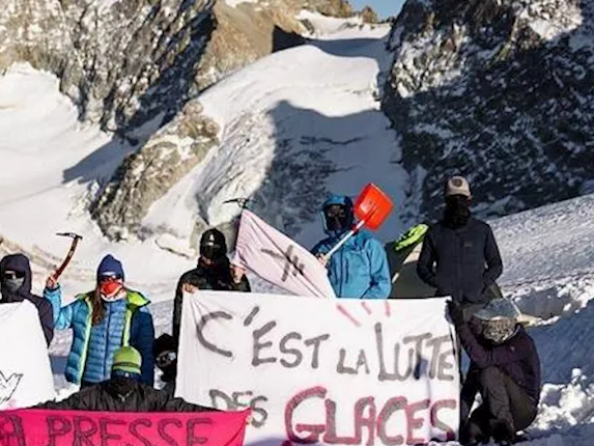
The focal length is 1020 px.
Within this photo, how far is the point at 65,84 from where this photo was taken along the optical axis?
75.9 meters

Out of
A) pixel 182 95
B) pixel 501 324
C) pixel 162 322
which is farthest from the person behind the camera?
pixel 182 95

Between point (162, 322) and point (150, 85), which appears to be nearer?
point (162, 322)

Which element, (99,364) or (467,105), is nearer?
(99,364)

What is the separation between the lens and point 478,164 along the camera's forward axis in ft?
162

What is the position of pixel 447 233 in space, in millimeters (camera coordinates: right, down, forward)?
(1175, 89, 8137)

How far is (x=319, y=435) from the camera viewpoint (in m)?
7.41

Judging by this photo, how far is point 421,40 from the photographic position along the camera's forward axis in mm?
55529

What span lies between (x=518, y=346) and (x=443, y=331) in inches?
26.8

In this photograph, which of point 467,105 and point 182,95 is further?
point 182,95

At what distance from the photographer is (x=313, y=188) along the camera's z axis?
50.9 m

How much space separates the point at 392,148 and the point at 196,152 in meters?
10.1

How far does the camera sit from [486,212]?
46884 millimetres

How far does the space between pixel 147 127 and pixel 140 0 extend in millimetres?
14571

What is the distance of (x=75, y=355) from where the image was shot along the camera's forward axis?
7.50 m

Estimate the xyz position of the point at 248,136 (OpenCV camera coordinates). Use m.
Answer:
(-2.53, -4.44, 52.65)

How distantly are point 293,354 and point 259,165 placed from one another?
43548 millimetres

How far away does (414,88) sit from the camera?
53910 mm

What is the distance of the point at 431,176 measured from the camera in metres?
50.1

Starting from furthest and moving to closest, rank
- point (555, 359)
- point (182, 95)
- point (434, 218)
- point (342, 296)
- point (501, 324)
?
point (182, 95)
point (434, 218)
point (555, 359)
point (342, 296)
point (501, 324)

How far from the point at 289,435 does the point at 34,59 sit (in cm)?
7515

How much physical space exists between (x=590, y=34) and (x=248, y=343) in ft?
147

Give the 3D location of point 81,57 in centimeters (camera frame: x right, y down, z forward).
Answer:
(-1625, -1246, 7648)
